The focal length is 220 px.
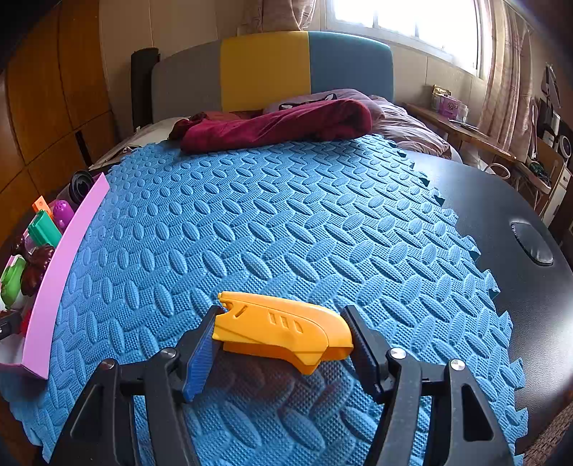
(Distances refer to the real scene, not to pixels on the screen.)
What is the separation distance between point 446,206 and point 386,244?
0.434ft

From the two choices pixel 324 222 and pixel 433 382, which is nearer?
pixel 433 382

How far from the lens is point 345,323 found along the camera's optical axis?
0.09m

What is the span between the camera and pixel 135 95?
793 millimetres

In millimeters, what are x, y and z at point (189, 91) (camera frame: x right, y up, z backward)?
(-427, 647, -775)

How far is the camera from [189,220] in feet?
0.63

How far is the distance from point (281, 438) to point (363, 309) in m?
0.09

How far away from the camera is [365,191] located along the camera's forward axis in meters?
0.22

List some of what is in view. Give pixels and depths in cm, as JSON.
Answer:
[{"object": "maroon cloth", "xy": [280, 125], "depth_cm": 30.9}, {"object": "blue foam mat", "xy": [286, 222], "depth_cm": 18.6}]

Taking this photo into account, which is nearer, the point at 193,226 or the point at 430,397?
the point at 430,397

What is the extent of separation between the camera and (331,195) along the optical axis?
21.6 centimetres

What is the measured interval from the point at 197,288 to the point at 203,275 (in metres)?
0.01

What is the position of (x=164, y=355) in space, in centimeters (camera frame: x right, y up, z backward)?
(-4.7, -4.6, -6.6)

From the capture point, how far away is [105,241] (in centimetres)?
17.5

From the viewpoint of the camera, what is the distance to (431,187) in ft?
0.80

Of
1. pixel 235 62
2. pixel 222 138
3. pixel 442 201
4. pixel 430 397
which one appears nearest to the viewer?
pixel 430 397

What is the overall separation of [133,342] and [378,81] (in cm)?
108.2

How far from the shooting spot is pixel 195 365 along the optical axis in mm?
69
